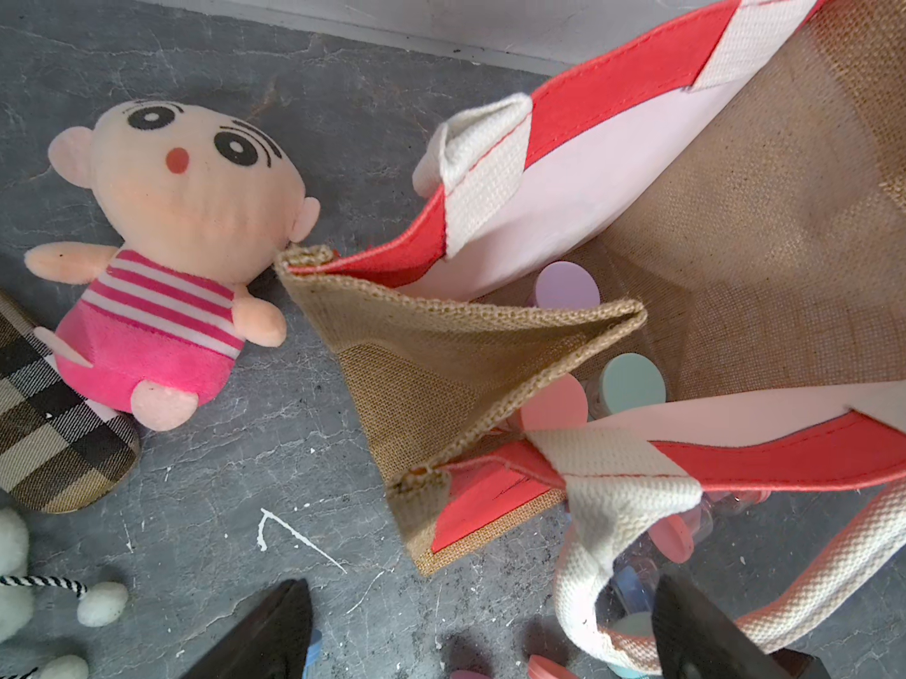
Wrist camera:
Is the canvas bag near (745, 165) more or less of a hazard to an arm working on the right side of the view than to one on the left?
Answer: More.
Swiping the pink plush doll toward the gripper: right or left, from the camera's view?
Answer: Right.
